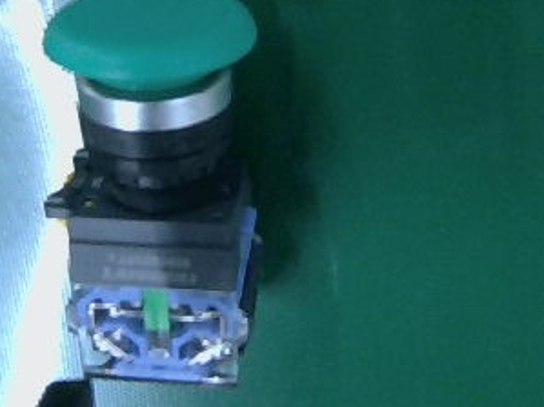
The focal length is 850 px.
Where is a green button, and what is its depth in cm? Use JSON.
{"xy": [148, 35], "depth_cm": 15.6}
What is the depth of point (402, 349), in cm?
19.5
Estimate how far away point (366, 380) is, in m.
0.197
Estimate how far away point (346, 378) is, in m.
0.198
